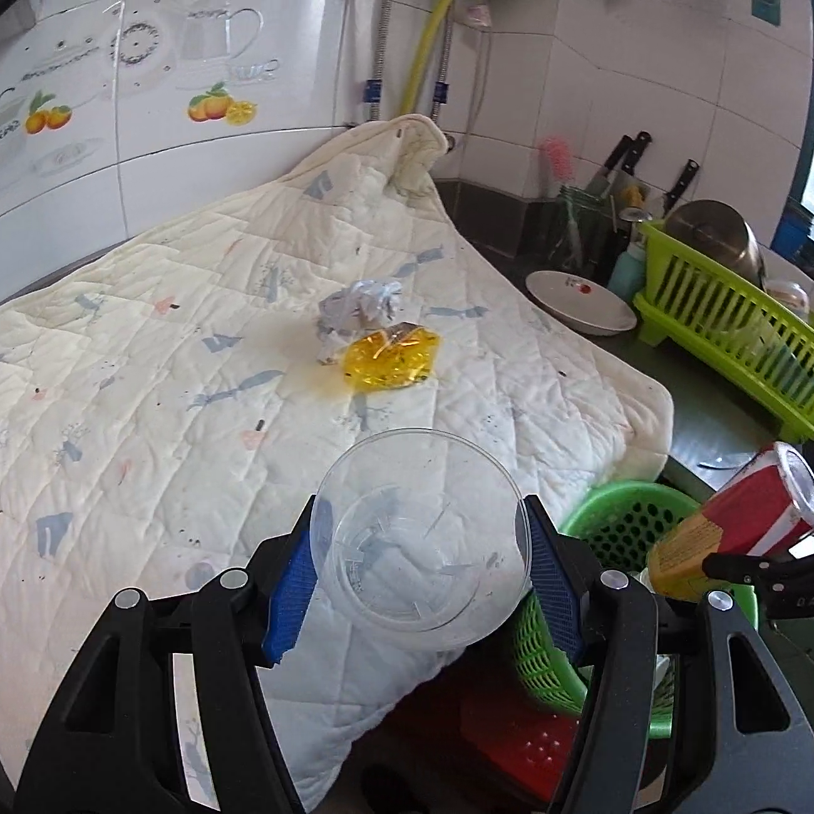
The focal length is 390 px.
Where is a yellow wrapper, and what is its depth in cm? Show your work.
Location: (390, 363)
Opposite edges: (344, 372), (438, 345)
Apparent size = sqrt((438 - 344)**2 + (372 - 345)**2) = 98 px
True size ~ 9.4 cm
Distance = focal length * true size / apparent size = 390 * 9.4 / 98 = 37.4 cm
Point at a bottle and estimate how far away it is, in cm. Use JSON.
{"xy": [741, 526], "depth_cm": 16.8}
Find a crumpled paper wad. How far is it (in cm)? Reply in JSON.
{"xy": [362, 303], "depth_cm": 35.0}
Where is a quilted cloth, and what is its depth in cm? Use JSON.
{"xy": [139, 376], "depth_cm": 33.3}
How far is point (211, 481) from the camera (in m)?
0.264
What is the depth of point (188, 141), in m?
0.336
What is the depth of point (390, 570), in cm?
14.7
